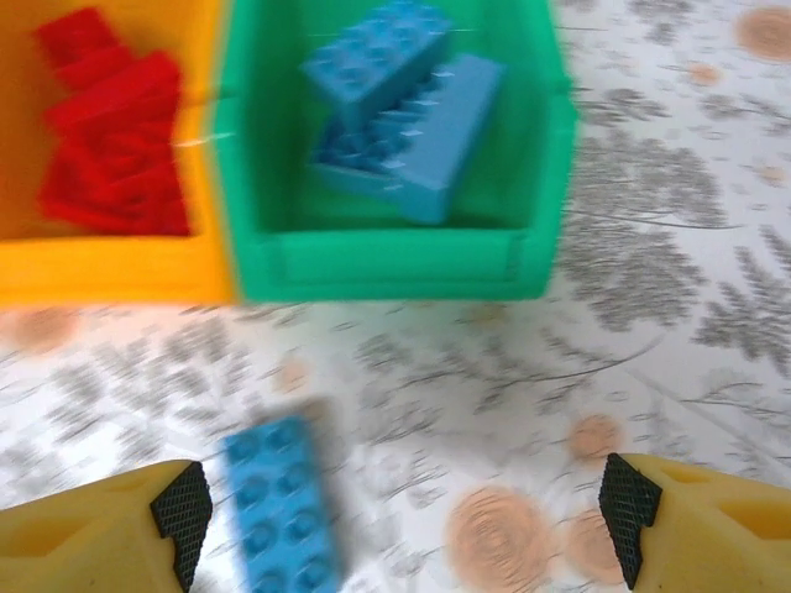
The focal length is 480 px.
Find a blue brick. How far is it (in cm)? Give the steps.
Pixel: (289, 555)
Edge pixels: (236, 520), (324, 501)
Span in pixels = sqrt((324 - 236)**2 + (520 - 501)**2) = 90 px
Physical span ~ 3.2 cm
Depth = focal length * physical span / span in pixels = 480 * 3.2 / 90 = 17.1 cm
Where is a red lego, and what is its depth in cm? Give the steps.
Pixel: (83, 50)
Edge pixels: (51, 64), (111, 32)
Span in pixels = sqrt((111 - 51)**2 + (64 - 32)**2) = 68 px
Physical span ~ 3.1 cm
Depth = focal length * physical span / span in pixels = 480 * 3.1 / 68 = 21.9 cm
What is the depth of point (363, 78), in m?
0.20
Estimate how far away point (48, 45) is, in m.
0.22
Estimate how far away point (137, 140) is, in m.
0.21
